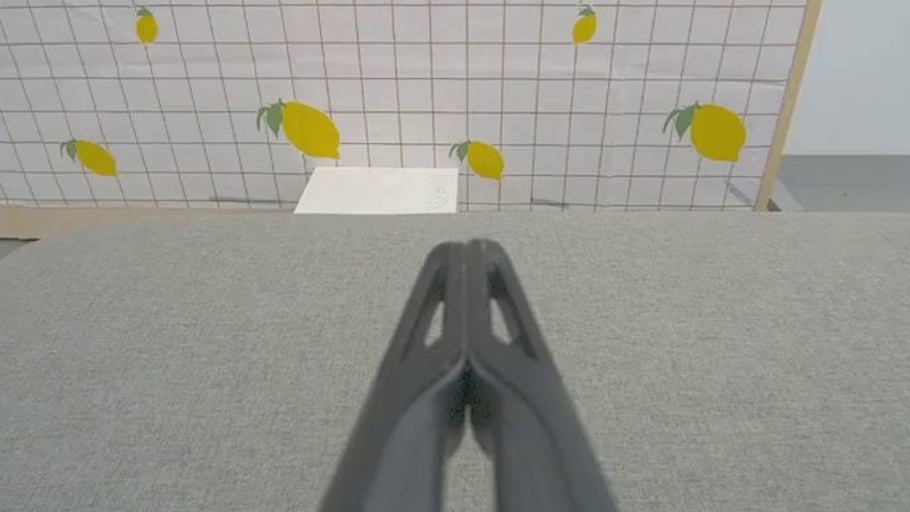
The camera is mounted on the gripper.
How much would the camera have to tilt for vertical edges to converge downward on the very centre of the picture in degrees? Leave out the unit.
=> 55
